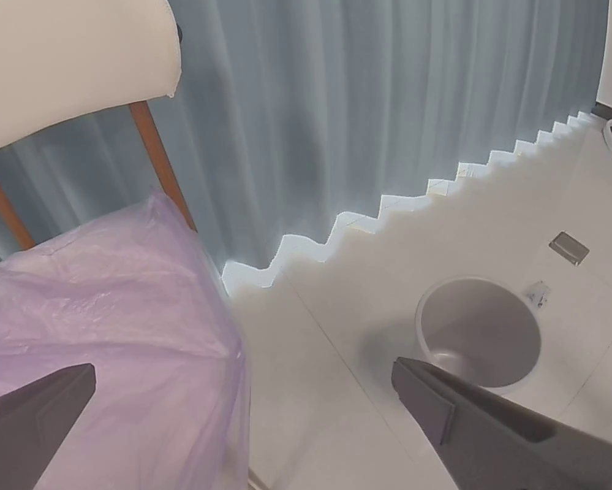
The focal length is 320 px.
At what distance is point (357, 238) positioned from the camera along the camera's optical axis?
1031mm

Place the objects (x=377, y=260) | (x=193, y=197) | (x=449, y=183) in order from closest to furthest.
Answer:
1. (x=193, y=197)
2. (x=377, y=260)
3. (x=449, y=183)

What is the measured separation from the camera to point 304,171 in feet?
2.710

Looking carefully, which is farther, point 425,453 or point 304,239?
point 304,239

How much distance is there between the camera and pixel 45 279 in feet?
0.971

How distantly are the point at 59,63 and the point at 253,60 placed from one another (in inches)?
16.46

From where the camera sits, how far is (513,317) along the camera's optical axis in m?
0.551

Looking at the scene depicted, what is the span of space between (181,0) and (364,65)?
480 mm

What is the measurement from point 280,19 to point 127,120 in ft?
1.272

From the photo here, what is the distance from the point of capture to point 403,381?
9.8 centimetres

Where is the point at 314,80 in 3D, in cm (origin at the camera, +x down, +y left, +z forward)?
(-35.5, -2.9, 64.2)

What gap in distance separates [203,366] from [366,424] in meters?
0.494

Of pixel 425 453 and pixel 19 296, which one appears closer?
pixel 19 296

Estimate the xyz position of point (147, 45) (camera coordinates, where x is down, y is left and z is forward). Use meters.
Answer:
(-0.212, 0.161, 0.267)

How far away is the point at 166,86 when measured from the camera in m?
0.305

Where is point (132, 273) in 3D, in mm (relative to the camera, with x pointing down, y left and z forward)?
(37, 200, 334)

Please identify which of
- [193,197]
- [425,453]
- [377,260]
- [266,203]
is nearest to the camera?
[425,453]

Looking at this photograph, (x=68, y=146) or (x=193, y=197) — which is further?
(x=193, y=197)

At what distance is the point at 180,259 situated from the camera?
354 millimetres

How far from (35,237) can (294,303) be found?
26.14 inches

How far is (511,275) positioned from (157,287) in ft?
3.064

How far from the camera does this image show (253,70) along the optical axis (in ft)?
2.023

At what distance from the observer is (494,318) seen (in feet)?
1.955
